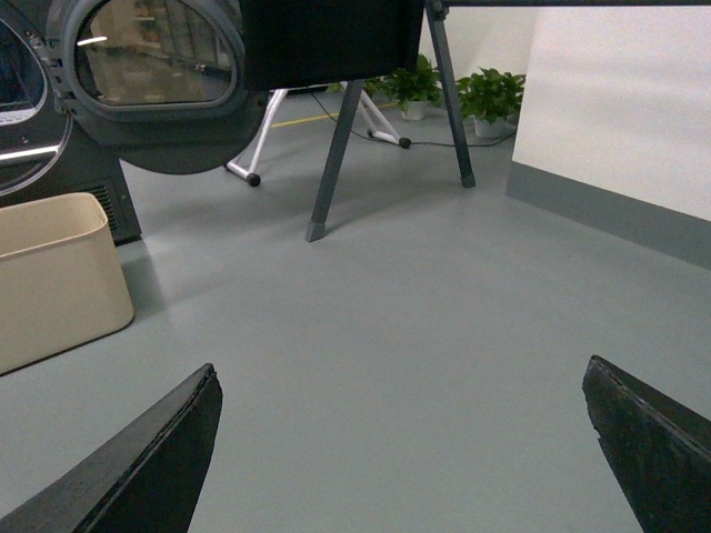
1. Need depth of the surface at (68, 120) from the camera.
106.9 centimetres.
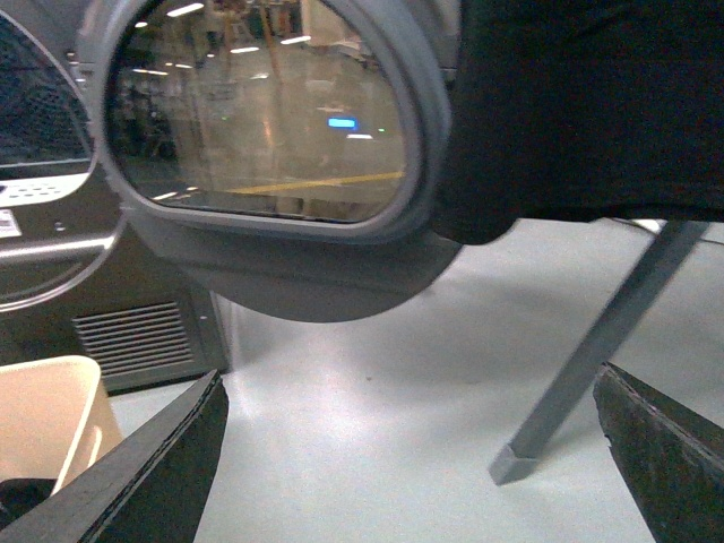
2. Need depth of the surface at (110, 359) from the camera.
77.5 centimetres.
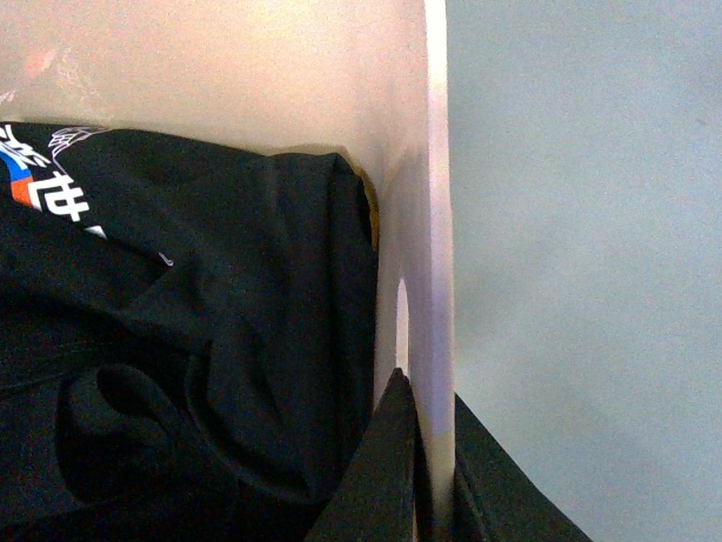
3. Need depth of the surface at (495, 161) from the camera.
36.2 centimetres.
